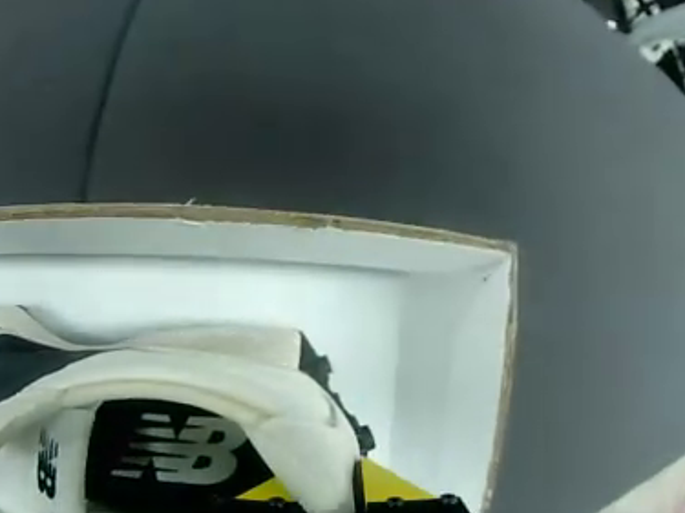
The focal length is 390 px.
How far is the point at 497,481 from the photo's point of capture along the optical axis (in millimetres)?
270

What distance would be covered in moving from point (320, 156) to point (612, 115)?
375mm

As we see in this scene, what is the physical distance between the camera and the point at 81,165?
7.56 inches

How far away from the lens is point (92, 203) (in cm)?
19.3

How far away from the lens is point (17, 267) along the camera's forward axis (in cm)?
14.9

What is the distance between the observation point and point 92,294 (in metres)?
0.163

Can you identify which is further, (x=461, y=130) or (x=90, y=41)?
(x=461, y=130)

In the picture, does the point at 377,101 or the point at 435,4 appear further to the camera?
the point at 435,4

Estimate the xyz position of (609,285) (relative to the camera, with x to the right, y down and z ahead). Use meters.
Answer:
(0.274, 0.020, 0.329)

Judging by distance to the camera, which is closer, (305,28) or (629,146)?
(305,28)

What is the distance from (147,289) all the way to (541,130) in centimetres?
33.7

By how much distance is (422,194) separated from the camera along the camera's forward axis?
0.857 ft

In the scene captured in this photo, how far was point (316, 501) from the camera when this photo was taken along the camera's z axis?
8.1cm

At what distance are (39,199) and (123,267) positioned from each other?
8.9 cm

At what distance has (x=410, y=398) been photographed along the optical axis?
7.90 inches

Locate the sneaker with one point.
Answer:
(121,453)

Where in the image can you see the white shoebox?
[174, 234]

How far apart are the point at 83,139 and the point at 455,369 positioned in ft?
0.831

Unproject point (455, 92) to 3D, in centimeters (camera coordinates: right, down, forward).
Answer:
(8.8, -13.3, 27.9)
